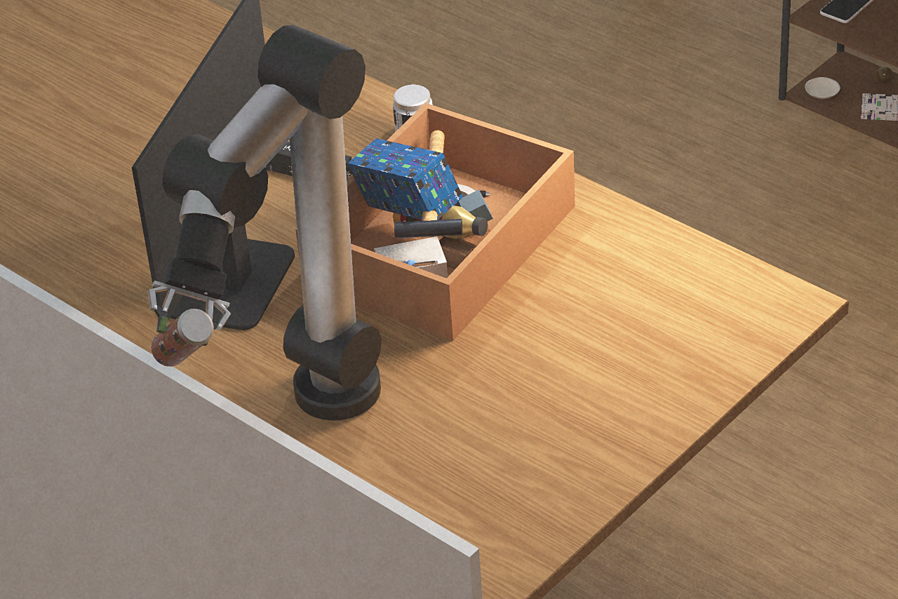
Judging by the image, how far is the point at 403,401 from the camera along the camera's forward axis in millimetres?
3703

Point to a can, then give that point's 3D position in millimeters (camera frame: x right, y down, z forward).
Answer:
[182,337], at (-372, 53, 3261)

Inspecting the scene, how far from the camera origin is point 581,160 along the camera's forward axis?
18.240ft

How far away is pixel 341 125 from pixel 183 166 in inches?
9.31

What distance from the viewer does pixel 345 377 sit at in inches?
142.46

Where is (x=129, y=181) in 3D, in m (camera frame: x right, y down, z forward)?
(-0.572, -0.212, 4.180)

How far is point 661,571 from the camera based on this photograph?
454.7 cm

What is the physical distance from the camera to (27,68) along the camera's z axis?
4469mm

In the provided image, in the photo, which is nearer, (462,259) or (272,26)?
(462,259)

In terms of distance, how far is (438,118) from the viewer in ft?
13.437

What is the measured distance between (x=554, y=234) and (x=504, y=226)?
18.8 cm

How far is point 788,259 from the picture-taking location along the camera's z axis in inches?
206.32

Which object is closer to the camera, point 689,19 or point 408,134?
point 408,134

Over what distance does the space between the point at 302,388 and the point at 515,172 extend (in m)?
0.631

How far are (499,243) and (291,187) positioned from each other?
48.2 centimetres

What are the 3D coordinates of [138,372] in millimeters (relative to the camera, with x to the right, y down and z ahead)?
(-471, 111, 3539)

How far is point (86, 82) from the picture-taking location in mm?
4423
